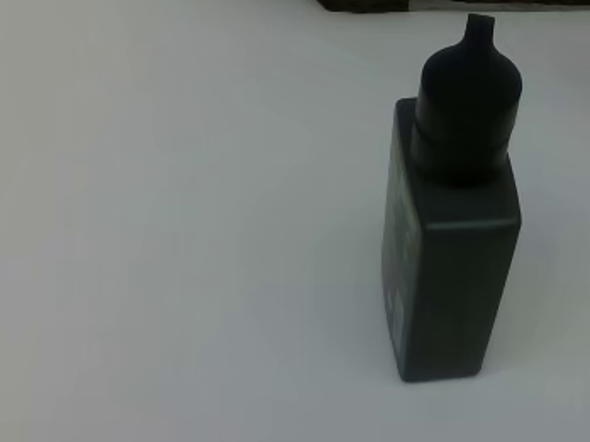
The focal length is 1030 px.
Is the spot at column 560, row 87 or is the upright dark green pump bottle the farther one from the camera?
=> The spot at column 560, row 87
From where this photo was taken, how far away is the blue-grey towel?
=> No blue-grey towel visible
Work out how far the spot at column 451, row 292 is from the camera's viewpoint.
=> 14 inches
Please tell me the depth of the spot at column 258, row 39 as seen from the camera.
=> 21 inches
